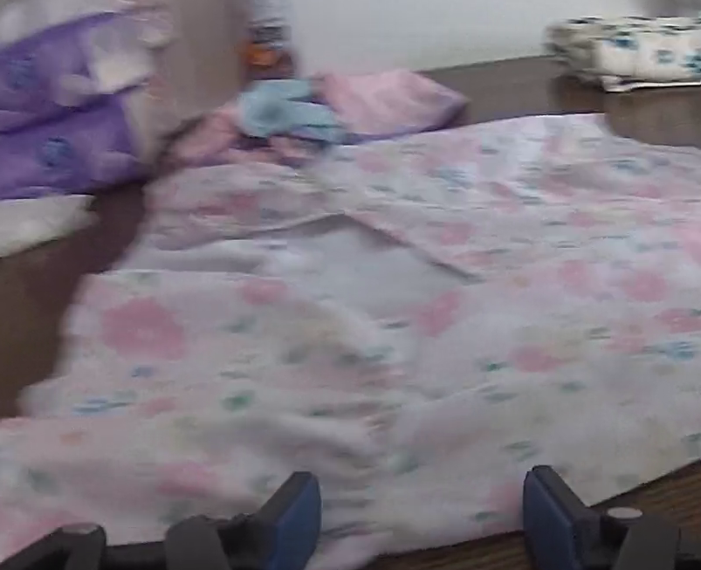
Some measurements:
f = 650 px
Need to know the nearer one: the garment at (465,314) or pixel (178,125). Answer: The garment at (465,314)
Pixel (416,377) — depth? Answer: 20.7 centimeters
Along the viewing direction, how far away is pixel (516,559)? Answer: 15.1 centimeters
